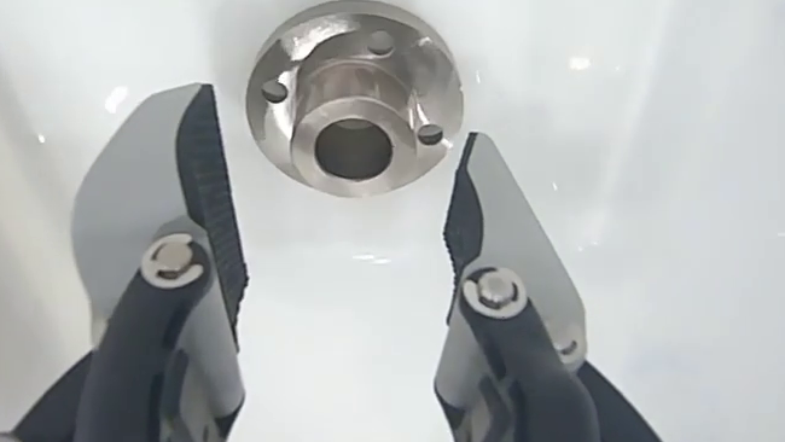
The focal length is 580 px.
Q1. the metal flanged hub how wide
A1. 53 mm

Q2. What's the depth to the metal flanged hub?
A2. 129 mm

